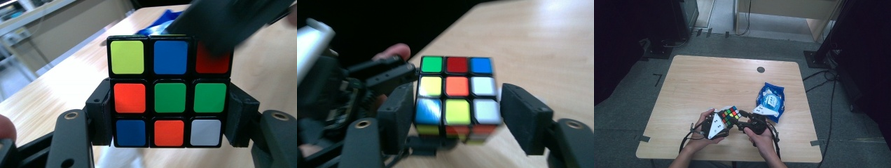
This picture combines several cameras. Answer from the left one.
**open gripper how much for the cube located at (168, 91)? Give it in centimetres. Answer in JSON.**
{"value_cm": 1.6}

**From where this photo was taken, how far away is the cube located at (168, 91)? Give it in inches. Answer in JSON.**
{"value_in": 3.2}

